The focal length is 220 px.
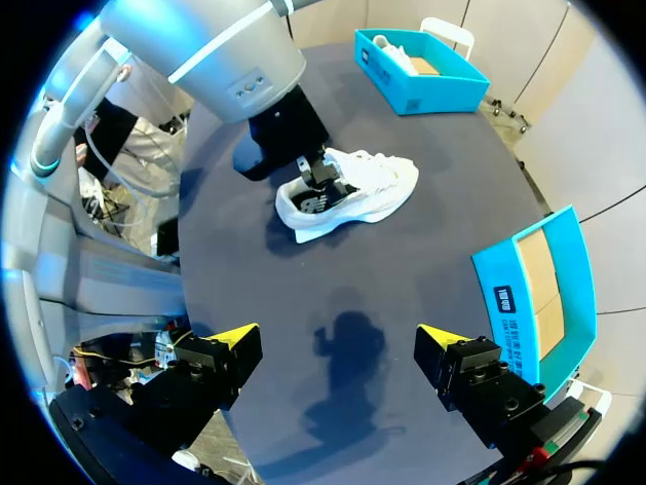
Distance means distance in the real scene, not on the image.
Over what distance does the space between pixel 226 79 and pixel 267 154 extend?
105 millimetres

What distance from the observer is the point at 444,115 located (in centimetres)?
48.5

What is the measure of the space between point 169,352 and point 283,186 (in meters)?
1.037

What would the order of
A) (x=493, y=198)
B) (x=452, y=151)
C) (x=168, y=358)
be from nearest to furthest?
1. (x=493, y=198)
2. (x=452, y=151)
3. (x=168, y=358)

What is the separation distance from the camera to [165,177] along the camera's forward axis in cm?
128.9

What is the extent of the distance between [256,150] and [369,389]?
438mm

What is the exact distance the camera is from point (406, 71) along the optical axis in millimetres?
361

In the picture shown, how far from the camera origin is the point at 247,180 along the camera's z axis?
48.4 cm

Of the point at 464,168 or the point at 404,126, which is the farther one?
the point at 404,126

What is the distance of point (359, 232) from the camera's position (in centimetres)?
42.1

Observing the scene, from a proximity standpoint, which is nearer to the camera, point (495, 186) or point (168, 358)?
point (495, 186)

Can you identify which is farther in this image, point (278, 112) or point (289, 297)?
point (289, 297)

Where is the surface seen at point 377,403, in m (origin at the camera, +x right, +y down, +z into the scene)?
(0.101, 0.317, 0.330)

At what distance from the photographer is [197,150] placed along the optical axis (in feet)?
1.779

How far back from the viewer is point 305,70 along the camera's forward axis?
1.951ft

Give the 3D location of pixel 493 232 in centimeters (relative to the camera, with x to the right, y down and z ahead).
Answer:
(39.3, -2.7, 38.8)

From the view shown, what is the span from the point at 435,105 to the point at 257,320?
701 mm

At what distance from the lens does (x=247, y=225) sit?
1.485 feet

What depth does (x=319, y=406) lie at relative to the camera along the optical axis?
341mm

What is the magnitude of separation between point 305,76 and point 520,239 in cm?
81.7

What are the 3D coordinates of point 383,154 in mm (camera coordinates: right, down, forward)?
(138, -207, 463)

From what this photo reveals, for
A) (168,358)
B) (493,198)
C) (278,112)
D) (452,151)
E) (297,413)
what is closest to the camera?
(278,112)

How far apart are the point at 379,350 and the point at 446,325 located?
0.472 feet
